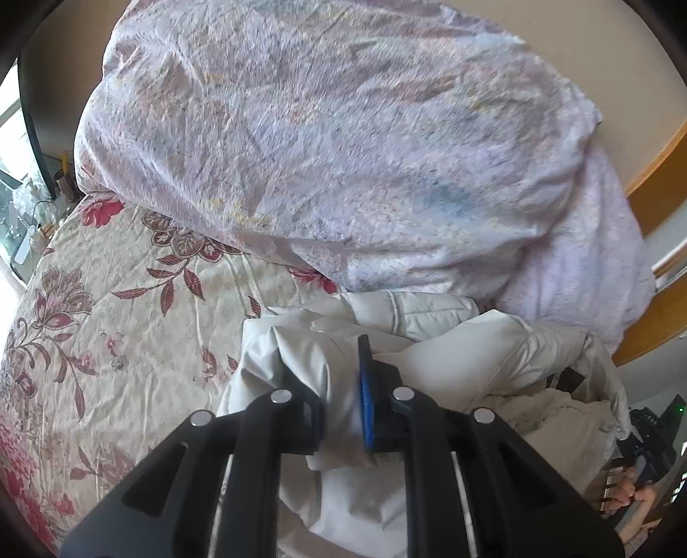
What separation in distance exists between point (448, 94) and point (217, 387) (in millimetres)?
321

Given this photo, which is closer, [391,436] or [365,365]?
[391,436]

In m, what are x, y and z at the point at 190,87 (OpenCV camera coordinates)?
(-0.147, -0.187, 0.173)

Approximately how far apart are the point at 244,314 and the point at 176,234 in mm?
124

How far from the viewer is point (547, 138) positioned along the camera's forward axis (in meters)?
0.174

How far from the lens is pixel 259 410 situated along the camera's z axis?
2.81 inches

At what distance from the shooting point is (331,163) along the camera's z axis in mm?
214

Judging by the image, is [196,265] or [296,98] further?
[196,265]

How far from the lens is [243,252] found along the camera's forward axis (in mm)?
268

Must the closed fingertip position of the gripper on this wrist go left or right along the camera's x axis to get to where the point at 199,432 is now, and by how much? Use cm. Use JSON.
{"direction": "left", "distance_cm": 4.2}

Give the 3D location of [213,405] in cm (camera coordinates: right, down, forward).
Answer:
(-11.3, 11.0, 19.2)

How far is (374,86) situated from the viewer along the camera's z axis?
0.173 meters

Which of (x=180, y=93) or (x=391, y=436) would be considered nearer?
(x=391, y=436)

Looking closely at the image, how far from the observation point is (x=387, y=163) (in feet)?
0.684

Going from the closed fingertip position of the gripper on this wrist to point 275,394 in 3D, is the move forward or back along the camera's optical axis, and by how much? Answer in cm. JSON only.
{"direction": "back", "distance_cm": 5.0}

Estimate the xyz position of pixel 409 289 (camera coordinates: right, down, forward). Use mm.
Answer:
(68, 9, 262)

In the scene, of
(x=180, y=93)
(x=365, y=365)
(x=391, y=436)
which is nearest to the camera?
(x=391, y=436)

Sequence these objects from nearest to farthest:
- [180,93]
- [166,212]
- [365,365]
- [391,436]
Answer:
1. [391,436]
2. [365,365]
3. [180,93]
4. [166,212]

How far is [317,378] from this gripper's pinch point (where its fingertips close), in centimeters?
3.9

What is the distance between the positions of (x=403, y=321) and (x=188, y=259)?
0.227 meters

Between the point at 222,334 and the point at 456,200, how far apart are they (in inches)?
9.82

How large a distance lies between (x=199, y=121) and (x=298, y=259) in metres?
0.175

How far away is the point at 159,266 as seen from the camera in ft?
0.747

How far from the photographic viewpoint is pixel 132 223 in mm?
232

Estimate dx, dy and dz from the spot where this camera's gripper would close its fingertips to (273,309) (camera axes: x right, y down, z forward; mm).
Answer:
(-65, -6, 115)

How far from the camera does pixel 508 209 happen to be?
0.214 metres

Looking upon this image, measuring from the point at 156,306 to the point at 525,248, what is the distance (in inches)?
16.98
